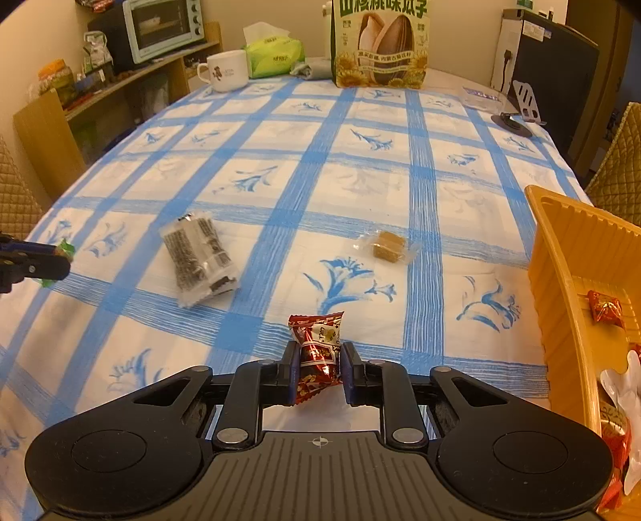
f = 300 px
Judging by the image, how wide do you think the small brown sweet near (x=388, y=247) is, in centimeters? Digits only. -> 2.3
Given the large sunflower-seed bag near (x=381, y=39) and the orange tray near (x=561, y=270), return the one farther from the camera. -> large sunflower-seed bag
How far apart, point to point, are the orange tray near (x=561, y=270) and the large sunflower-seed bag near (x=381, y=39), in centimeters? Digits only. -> 52.8
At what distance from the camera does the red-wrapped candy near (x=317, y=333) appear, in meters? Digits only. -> 0.144
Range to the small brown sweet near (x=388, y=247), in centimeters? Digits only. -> 22.1
